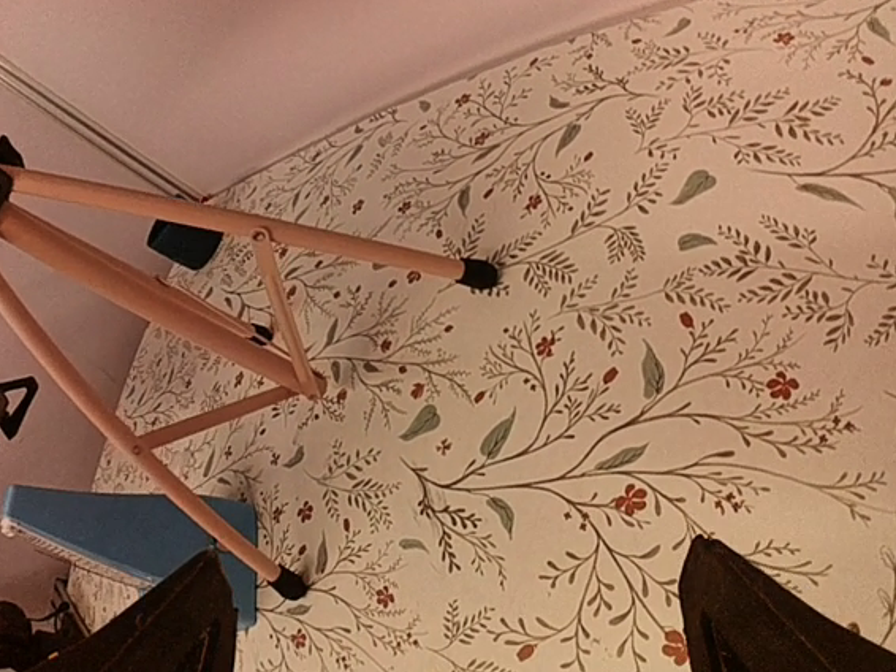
How far to go forward till I'm level with the floral cloth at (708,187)?
Answer:
About 23.0 cm
From the wrist camera view, is the floral cloth on the gripper's left side? Yes or no?
Answer:
No
Vertical offset of the floral cloth w.r.t. gripper axis, tool frame.
Answer:
2.7 cm up
